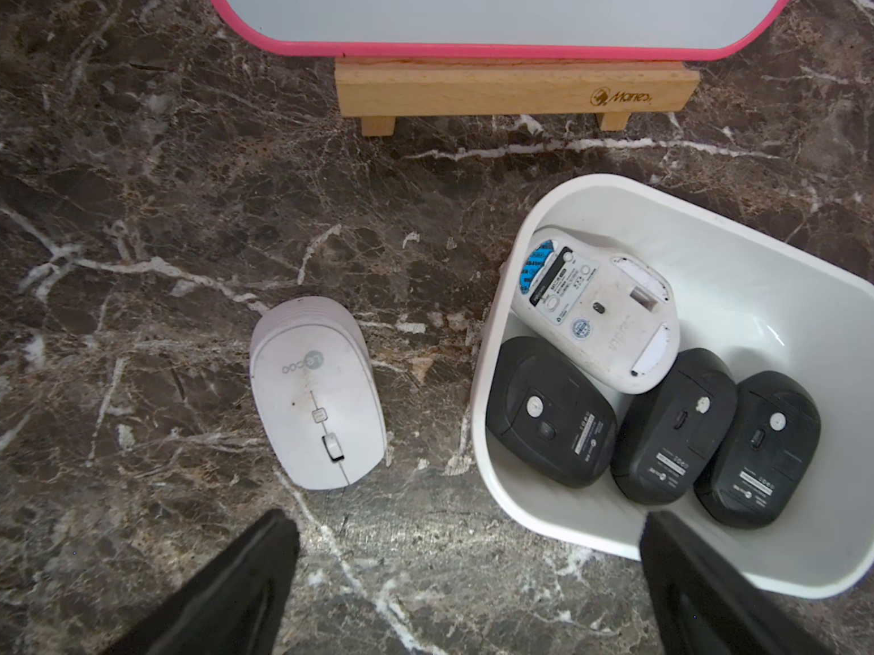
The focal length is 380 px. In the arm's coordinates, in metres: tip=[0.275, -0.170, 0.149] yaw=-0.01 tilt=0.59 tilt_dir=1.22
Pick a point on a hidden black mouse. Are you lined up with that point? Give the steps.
Hidden black mouse: at (551, 418)
Where the gripper would land: (420, 424)
Offset right in the image ≈ 0.067 m
Offset up in the image ≈ 0.007 m
Image right, in the arm's axes = (cos(yaw), sin(yaw)) = (cos(-0.01), sin(-0.01)) = (1.000, -0.010)
Image up, in the arm's axes = (-sin(yaw), cos(yaw)) = (0.010, 1.000)
Move = offset right × image right + offset up × image up = 0.067 × (1.000, -0.010) + 0.007 × (0.010, 1.000) = (0.067, 0.006) m
Goal = tip + move = (0.275, -0.170) + (0.067, 0.006) = (0.342, -0.164) m
Distance to move = √(0.067² + 0.006²) = 0.067 m
Lined up (within 0.02 m)? 0.067 ≥ 0.02, so no
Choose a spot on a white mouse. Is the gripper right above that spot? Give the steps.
White mouse: at (313, 384)
Where the gripper would land: (420, 424)
Offset right in the image ≈ -0.056 m
Offset up in the image ≈ 0.025 m
Image right, in the arm's axes = (cos(yaw), sin(yaw)) = (cos(-0.01), sin(-0.01)) = (1.000, -0.010)
Image up, in the arm's axes = (-sin(yaw), cos(yaw)) = (0.010, 1.000)
Move = offset right × image right + offset up × image up = -0.056 × (1.000, -0.010) + 0.025 × (0.010, 1.000) = (-0.056, 0.026) m
Goal = tip + move = (0.275, -0.170) + (-0.056, 0.026) = (0.219, -0.144) m
Distance to move = √((-0.056)² + 0.026²) = 0.062 m
Lined up (within 0.02 m)? 0.062 ≥ 0.02, so no
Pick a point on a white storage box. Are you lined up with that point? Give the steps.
White storage box: at (781, 311)
Where the gripper would land: (420, 424)
Offset right in the image ≈ 0.245 m
Offset up in the image ≈ 0.065 m
Image right, in the arm's axes = (cos(yaw), sin(yaw)) = (cos(-0.01), sin(-0.01)) = (1.000, -0.010)
Image up, in the arm's axes = (-sin(yaw), cos(yaw)) = (0.010, 1.000)
Move = offset right × image right + offset up × image up = 0.245 × (1.000, -0.010) + 0.065 × (0.010, 1.000) = (0.246, 0.063) m
Goal = tip + move = (0.275, -0.170) + (0.246, 0.063) = (0.521, -0.107) m
Distance to move = √(0.246² + 0.063²) = 0.254 m
Lined up (within 0.02 m)? 0.254 ≥ 0.02, so no
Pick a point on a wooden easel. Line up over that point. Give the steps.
Wooden easel: at (385, 87)
Where the gripper would land: (420, 424)
Offset right in the image ≈ -0.024 m
Offset up in the image ≈ 0.155 m
Image right, in the arm's axes = (cos(yaw), sin(yaw)) = (cos(-0.01), sin(-0.01)) = (1.000, -0.010)
Image up, in the arm's axes = (-sin(yaw), cos(yaw)) = (0.010, 1.000)
Move = offset right × image right + offset up × image up = -0.024 × (1.000, -0.010) + 0.155 × (0.010, 1.000) = (-0.022, 0.155) m
Goal = tip + move = (0.275, -0.170) + (-0.022, 0.155) = (0.253, -0.015) m
Distance to move = √((-0.022)² + 0.155²) = 0.157 m
Lined up already (within 0.02 m)? 0.157 ≥ 0.02, so no
